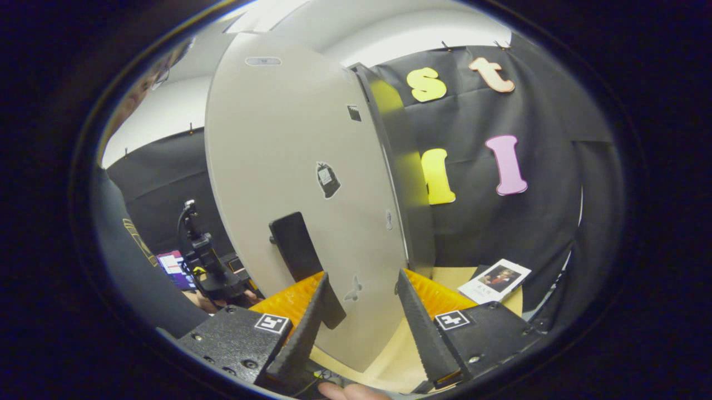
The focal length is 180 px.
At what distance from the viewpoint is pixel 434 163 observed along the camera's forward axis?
83.1 cm

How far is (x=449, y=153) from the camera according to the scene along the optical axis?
30.41 inches

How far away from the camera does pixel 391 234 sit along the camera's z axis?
416 millimetres

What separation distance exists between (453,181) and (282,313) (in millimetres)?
932

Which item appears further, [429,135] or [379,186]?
[429,135]

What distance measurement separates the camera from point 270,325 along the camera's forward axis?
65mm

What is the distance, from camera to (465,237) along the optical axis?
803mm

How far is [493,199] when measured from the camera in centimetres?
68.0

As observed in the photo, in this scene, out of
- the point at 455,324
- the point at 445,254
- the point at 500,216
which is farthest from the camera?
the point at 445,254

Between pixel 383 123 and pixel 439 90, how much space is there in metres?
0.71

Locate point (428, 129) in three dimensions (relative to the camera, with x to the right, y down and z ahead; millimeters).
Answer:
(406, -524, 798)

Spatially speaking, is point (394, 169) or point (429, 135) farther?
point (429, 135)

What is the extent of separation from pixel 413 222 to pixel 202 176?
1142 mm

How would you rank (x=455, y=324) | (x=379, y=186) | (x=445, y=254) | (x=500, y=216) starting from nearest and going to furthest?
(x=455, y=324)
(x=379, y=186)
(x=500, y=216)
(x=445, y=254)

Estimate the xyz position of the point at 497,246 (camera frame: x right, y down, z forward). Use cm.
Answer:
(74.8, 17.1, 70.1)

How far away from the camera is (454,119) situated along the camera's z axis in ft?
2.27

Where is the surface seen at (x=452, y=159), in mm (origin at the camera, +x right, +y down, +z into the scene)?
(504, -324, 771)

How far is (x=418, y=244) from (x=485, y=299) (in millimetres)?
311

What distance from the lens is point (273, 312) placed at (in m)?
0.08

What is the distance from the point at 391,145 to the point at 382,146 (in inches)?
0.91

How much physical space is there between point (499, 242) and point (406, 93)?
1.05 m

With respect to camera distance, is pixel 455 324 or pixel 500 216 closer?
pixel 455 324

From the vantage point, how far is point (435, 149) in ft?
2.65
